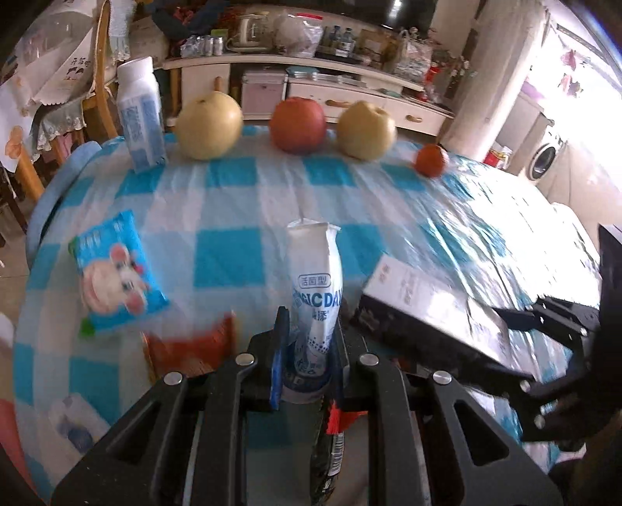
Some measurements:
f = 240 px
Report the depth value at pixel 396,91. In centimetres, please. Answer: That's 111.8 cm.
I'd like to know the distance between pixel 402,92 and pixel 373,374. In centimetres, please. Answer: 160.6 cm or so.
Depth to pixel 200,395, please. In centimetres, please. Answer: 6.3 cm.
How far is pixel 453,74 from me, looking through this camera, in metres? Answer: Pixel 453,74 sits about 1.016 m away.
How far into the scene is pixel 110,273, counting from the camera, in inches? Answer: 4.8 in, roughly.
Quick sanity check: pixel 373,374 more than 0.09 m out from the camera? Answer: no
